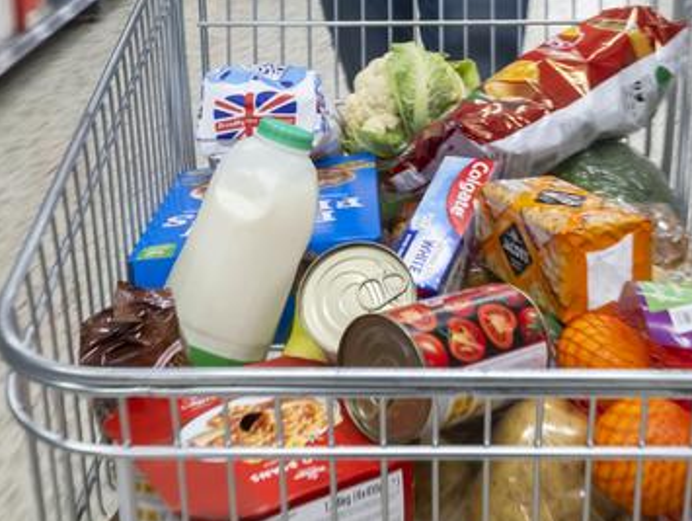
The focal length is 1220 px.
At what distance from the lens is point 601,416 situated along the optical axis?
94 centimetres

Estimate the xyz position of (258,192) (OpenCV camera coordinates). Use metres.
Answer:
(-0.08, -0.06, 1.12)

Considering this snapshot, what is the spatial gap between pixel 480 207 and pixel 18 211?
205cm

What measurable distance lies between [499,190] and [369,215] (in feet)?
0.55

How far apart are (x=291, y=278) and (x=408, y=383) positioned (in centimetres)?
39

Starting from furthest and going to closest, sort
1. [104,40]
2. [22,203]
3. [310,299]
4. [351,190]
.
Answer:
[104,40], [22,203], [351,190], [310,299]

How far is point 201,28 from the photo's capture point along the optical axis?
1.76 meters

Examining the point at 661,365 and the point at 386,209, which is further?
the point at 386,209

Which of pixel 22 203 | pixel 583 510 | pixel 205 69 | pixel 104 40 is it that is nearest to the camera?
pixel 583 510

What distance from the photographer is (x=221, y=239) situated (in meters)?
1.12

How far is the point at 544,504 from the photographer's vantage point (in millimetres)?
955

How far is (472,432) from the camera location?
3.45ft

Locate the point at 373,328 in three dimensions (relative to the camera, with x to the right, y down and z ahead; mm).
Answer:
(21, 53, 950)

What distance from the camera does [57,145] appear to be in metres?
3.56

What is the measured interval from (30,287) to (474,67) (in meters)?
0.91

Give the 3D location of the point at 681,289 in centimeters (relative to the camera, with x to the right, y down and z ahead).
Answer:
(29, 3, 106)

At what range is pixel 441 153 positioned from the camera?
1.44 meters

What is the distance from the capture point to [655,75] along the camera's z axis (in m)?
1.49

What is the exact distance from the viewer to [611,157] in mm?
1509

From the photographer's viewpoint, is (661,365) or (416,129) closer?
(661,365)

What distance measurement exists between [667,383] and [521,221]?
0.45 metres

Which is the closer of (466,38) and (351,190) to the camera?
(351,190)

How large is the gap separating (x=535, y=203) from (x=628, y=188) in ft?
1.02
